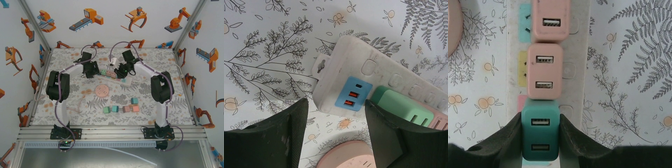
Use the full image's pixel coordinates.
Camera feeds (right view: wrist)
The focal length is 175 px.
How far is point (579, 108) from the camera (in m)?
0.165
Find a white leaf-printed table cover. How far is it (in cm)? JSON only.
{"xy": [631, 55], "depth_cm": 19.7}
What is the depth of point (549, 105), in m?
0.119
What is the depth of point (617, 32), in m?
0.192
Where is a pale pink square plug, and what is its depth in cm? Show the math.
Pixel: (544, 70)
Edges: (543, 99), (545, 43)
Span in pixels = √((545 - 543)² + (99 - 43)²) = 56 px
Actual span ≈ 3.8 cm
Distance = focal length · actual span / span in pixels = 175 · 3.8 / 56 = 11.9 cm
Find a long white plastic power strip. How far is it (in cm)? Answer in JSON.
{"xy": [578, 55], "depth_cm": 15.7}
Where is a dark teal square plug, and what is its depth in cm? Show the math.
Pixel: (540, 139)
Edges: (540, 99), (540, 161)
Span in pixels = 161 - 99 = 62 px
Actual span ≈ 4.2 cm
Distance = focal length · actual span / span in pixels = 175 · 4.2 / 62 = 11.9 cm
